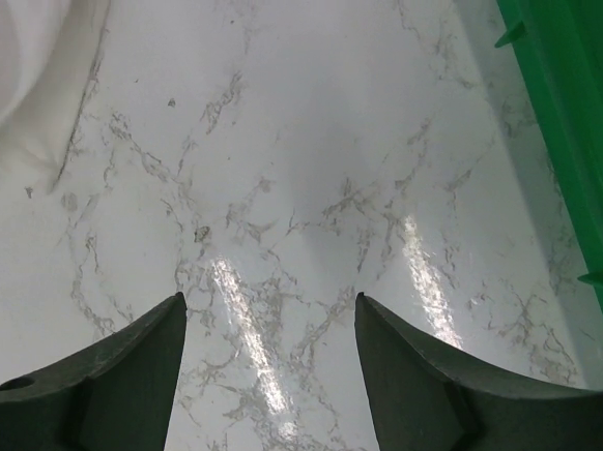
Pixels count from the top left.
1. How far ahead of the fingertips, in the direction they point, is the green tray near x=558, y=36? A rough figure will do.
8 cm
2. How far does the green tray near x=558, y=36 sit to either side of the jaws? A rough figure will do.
right 11 cm
